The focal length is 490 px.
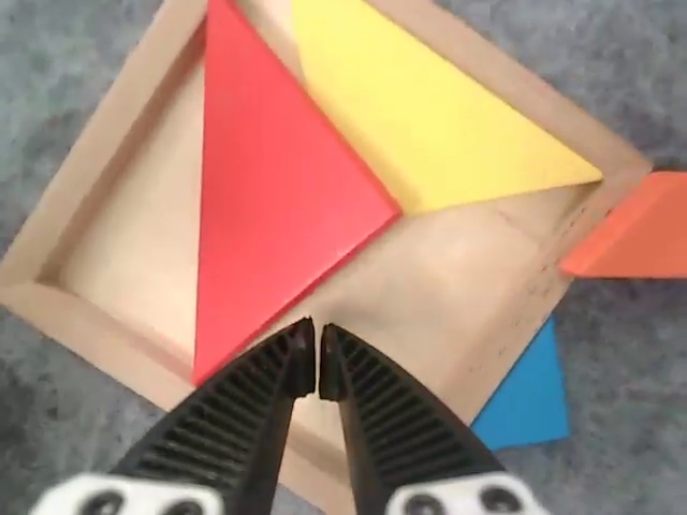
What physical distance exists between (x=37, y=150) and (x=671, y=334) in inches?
6.91

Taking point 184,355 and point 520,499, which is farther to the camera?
point 184,355

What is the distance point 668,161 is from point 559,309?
47 millimetres

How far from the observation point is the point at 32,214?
4.82 inches

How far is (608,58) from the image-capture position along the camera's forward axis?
0.412 feet

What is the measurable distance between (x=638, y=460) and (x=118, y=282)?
0.492 feet

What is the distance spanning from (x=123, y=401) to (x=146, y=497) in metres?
0.069

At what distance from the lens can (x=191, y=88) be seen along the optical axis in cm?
12.6

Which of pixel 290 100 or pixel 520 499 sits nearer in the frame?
pixel 520 499

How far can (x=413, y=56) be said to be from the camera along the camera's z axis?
0.393ft

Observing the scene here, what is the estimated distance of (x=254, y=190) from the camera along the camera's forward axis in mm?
123

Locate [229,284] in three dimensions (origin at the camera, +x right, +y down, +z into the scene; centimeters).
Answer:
(-2.8, 0.9, 12.6)

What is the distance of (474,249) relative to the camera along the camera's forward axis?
0.126 m

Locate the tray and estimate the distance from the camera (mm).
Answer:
(100,150), 124 mm

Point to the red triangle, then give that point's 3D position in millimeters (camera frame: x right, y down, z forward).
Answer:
(269, 205), at (-17, -12, 123)

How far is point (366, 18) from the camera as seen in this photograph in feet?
0.392

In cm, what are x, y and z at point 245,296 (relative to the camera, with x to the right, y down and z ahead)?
(-2.4, 1.2, 12.6)

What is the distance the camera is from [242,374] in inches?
3.94
